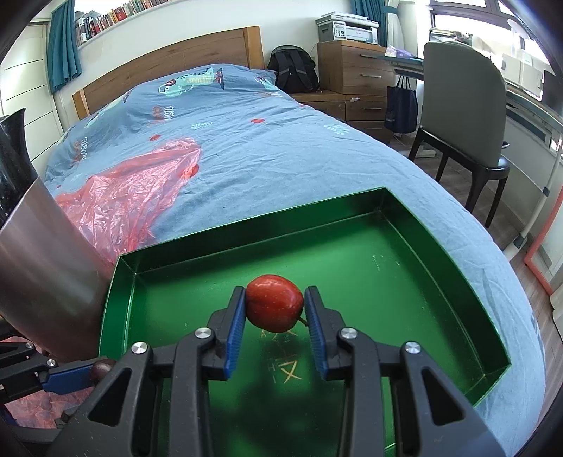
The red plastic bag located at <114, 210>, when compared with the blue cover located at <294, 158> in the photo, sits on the left.
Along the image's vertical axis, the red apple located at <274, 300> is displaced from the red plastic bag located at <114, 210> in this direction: down.
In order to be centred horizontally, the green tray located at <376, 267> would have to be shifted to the left.
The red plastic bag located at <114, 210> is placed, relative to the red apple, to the left in this shot.
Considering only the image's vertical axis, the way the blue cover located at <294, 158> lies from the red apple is up.
